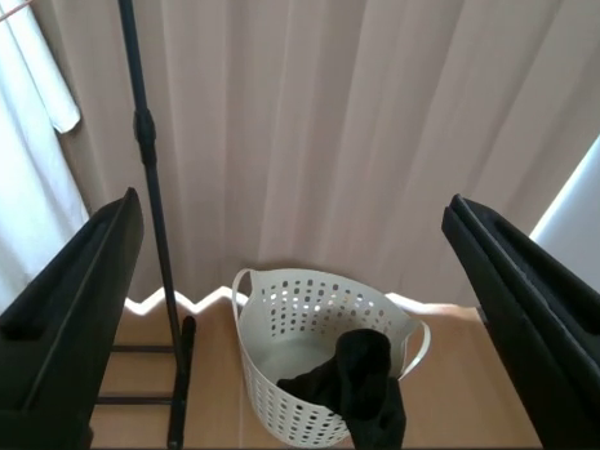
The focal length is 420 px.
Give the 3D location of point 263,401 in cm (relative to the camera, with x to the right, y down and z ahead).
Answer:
(-9.1, 44.3, 102.2)

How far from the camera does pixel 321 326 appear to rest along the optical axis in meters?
1.326

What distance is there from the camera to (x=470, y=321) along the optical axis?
5.318 ft

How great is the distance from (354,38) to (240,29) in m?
0.242

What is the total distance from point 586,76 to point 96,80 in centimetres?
114.1

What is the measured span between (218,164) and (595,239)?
1005 mm

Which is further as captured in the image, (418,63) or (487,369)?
(487,369)

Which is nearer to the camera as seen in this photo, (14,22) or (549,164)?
(14,22)

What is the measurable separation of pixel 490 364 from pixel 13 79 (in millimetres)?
1610

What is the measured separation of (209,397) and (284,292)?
378mm

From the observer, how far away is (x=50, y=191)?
939mm

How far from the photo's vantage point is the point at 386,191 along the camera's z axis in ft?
3.968

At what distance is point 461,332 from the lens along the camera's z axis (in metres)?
1.576

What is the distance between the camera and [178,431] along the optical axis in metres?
1.075

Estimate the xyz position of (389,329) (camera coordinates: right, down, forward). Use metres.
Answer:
(0.240, 0.285, 1.142)

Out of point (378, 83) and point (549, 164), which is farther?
point (549, 164)

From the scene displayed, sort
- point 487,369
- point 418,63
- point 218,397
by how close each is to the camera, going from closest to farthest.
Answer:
point 418,63, point 218,397, point 487,369

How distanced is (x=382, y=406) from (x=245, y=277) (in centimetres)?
68.5

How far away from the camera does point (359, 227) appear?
1293 millimetres

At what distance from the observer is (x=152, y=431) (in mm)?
1084

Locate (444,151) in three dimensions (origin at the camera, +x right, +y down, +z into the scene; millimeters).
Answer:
(384, -195, 1139)

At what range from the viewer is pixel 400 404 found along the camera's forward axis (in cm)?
87.9

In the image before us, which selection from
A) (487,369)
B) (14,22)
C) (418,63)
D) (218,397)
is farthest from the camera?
(487,369)
